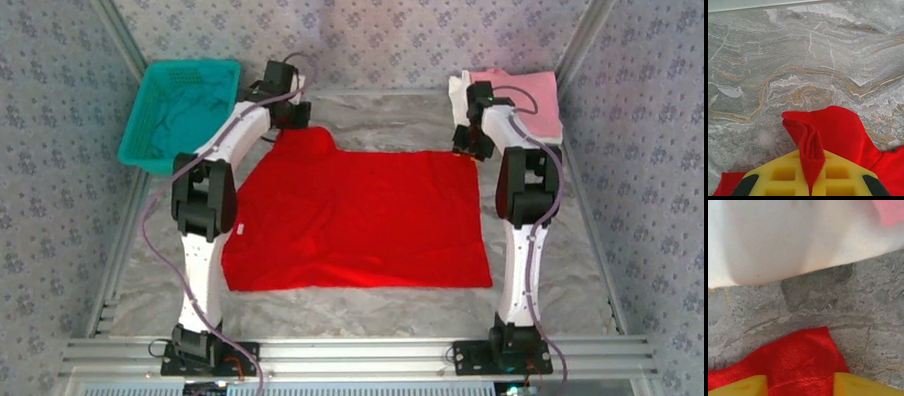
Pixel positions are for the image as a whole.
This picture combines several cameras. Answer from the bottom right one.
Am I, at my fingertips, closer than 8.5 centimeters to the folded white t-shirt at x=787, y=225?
Yes

